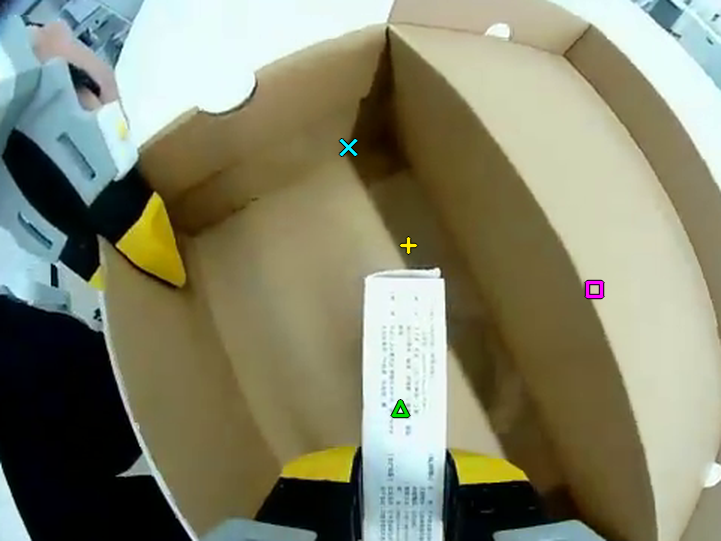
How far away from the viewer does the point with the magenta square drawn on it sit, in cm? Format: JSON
{"answer_cm": 7.8}

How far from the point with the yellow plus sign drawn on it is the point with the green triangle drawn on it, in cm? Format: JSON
{"answer_cm": 10.5}

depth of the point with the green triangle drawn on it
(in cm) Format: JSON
{"answer_cm": 9.4}

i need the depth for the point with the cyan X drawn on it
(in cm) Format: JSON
{"answer_cm": 18.9}

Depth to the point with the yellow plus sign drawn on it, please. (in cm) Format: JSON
{"answer_cm": 18.0}

